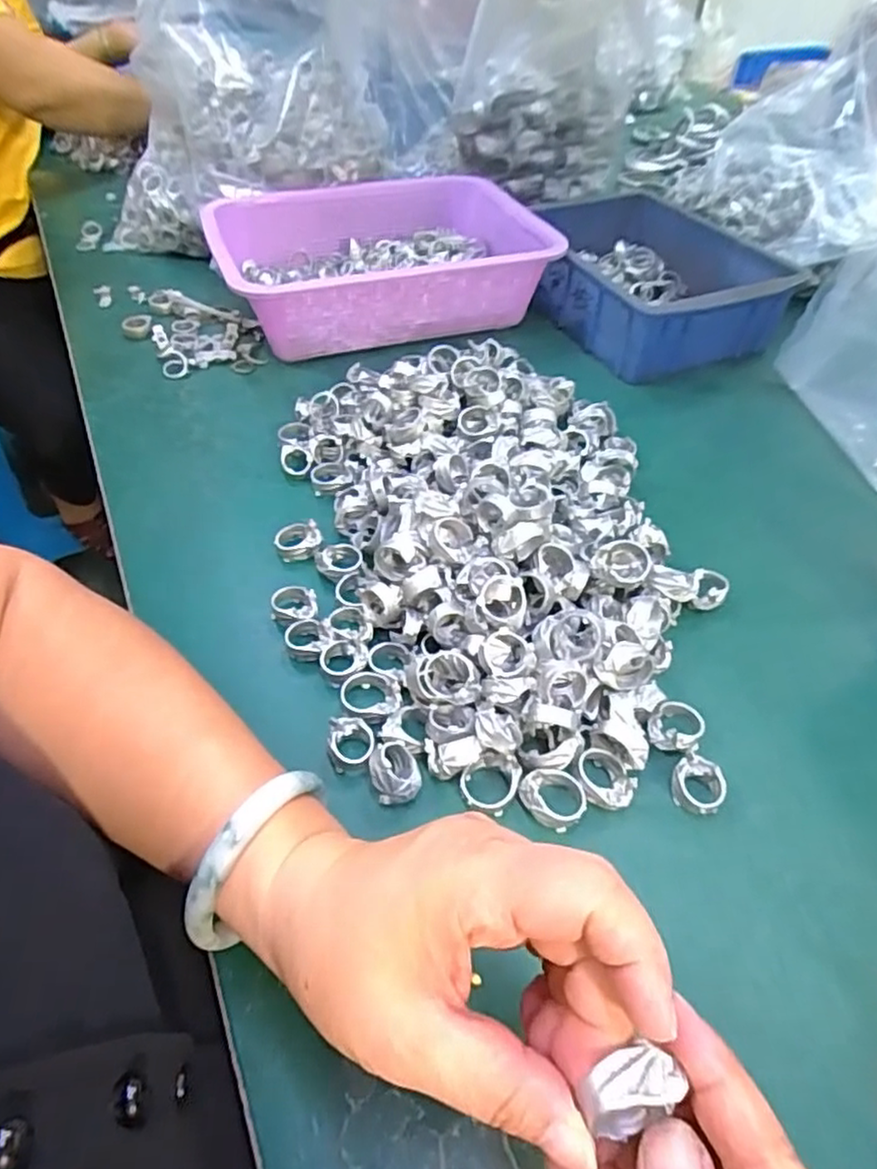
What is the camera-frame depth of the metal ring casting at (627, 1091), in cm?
17.4
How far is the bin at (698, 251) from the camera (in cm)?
64.5
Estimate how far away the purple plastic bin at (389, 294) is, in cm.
63.7
